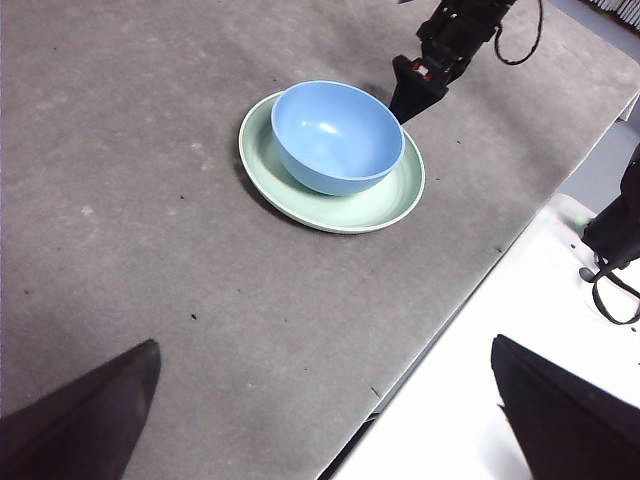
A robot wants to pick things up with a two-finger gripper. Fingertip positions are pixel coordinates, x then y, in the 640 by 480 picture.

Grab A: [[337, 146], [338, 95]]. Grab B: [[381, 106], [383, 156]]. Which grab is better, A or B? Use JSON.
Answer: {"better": "A", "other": "finger_hits_object"}

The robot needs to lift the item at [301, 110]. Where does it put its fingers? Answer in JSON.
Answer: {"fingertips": [[249, 139], [299, 145]]}

